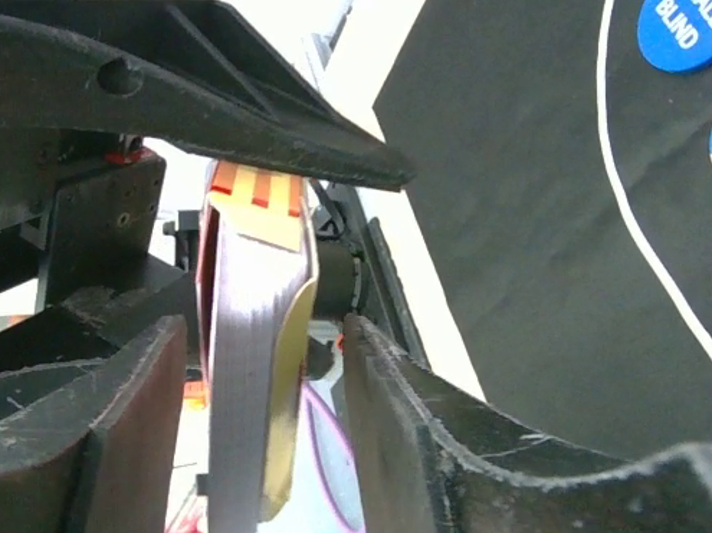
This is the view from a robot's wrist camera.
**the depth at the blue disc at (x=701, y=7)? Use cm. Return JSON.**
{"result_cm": 26.3}

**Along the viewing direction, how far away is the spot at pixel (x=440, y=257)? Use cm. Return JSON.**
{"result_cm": 41.9}

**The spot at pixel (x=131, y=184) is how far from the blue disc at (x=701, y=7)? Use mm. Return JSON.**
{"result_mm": 232}

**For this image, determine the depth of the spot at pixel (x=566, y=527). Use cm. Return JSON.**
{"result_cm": 5.2}

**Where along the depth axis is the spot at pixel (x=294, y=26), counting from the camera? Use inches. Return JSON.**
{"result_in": 25.3}

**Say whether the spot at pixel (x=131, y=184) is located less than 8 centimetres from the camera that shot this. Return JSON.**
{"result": false}

